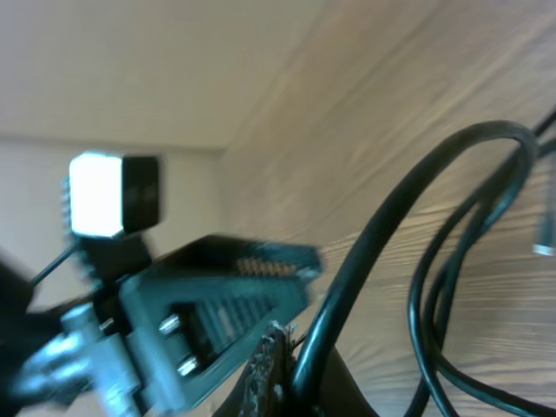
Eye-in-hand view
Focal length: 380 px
**Question:** Judging by depth only, is the spot at (403,298) nearer to the viewer than the spot at (95,127)?
**Answer:** yes

**Question:** The spot at (168,162) nearer to the lens than the spot at (276,30)?
**Answer:** no

**Question:** how far between the spot at (403,298) and the spot at (268,206)
Measure in metres.
**Answer:** 0.450 m

